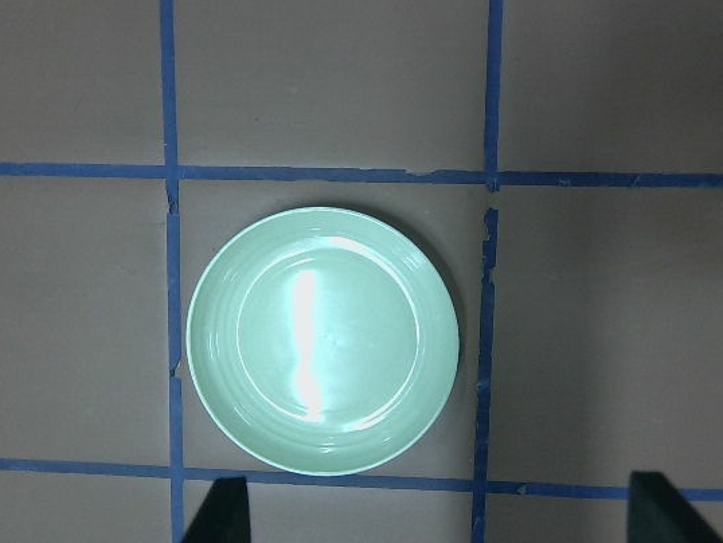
The spot at (567, 276) has a depth from the camera of 46.3 centimeters.
The distance from the camera to the spot at (546, 475) comes out to 48.6 centimeters.
In this image, the depth of the spot at (380, 234) is roughly 46.5 centimeters.
From where the picture was taken, the spot at (602, 453) is about 47.9 centimeters away.
The distance from the camera to the spot at (15, 281) is 50.6 centimeters.
Measured point to point, the spot at (602, 453) and the spot at (567, 276) are 14.3 centimeters apart.
